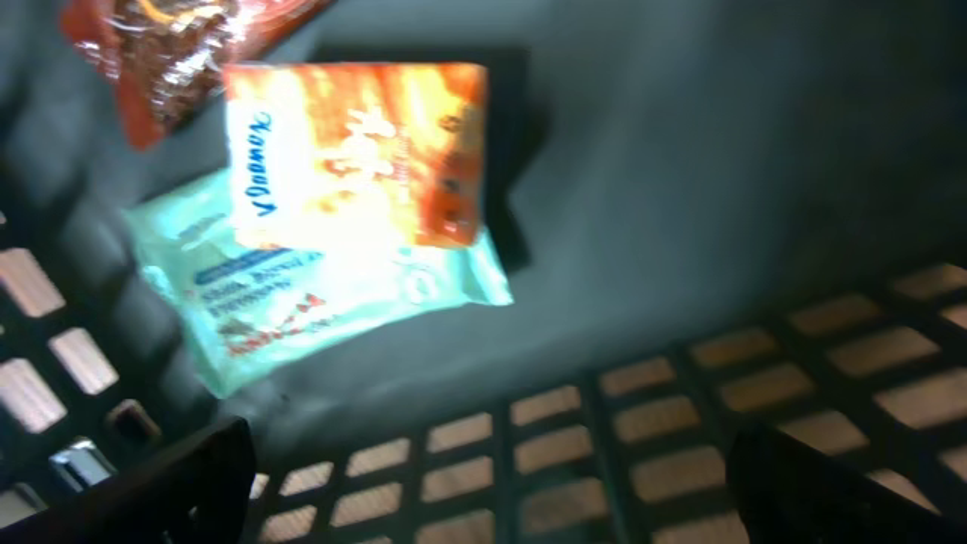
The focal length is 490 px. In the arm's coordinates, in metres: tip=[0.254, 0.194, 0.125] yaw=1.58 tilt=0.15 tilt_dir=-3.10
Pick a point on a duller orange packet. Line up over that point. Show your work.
Duller orange packet: pixel (357, 135)
Going straight down, the gripper lands at: (486, 292)
Gap right in the picture ≈ -0.036 m
Gap up in the picture ≈ 0.055 m
Picture right, in the arm's axes = (cos(yaw), sin(yaw)) = (cos(1.58), sin(1.58)) = (-0.009, 1.000)
Picture up, in the arm's axes = (-sin(yaw), cos(yaw)) = (-1.000, -0.009)
Move = gap right × picture right + gap up × picture up = -0.036 × (-0.009, 1.000) + 0.055 × (-1.000, -0.009) = (-0.055, -0.036) m
Goal = tip + move = (0.254, 0.194) + (-0.055, -0.036) = (0.199, 0.158) m
Length of the move = √((-0.055)² + (-0.036)²) = 0.066 m
Lined up before moving (within 0.02 m)? 0.066 ≥ 0.02, so no
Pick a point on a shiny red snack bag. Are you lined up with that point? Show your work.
Shiny red snack bag: pixel (159, 44)
Going straight down, the gripper lands at: (486, 292)
Gap right in the picture ≈ -0.108 m
Gap up in the picture ≈ 0.083 m
Picture right, in the arm's axes = (cos(yaw), sin(yaw)) = (cos(1.58), sin(1.58)) = (-0.009, 1.000)
Picture up, in the arm's axes = (-sin(yaw), cos(yaw)) = (-1.000, -0.009)
Move = gap right × picture right + gap up × picture up = -0.108 × (-0.009, 1.000) + 0.083 × (-1.000, -0.009) = (-0.082, -0.109) m
Goal = tip + move = (0.254, 0.194) + (-0.082, -0.109) = (0.172, 0.085) m
Length of the move = √((-0.082)² + (-0.109)²) = 0.136 m
Lined up (within 0.02 m)? 0.136 ≥ 0.02, so no
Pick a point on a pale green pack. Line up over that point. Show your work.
Pale green pack: pixel (269, 304)
Going straight down, the gripper lands at: (486, 292)
Gap right in the picture ≈ -0.079 m
Gap up in the picture ≈ -0.004 m
Picture right, in the arm's axes = (cos(yaw), sin(yaw)) = (cos(1.58), sin(1.58)) = (-0.009, 1.000)
Picture up, in the arm's axes = (-sin(yaw), cos(yaw)) = (-1.000, -0.009)
Move = gap right × picture right + gap up × picture up = -0.079 × (-0.009, 1.000) + (-0.004) × (-1.000, -0.009) = (0.005, -0.079) m
Goal = tip + move = (0.254, 0.194) + (0.005, -0.079) = (0.259, 0.115) m
Length of the move = √(0.005² + (-0.079)²) = 0.079 m
Lined up before moving (within 0.02 m)? 0.079 ≥ 0.02, so no
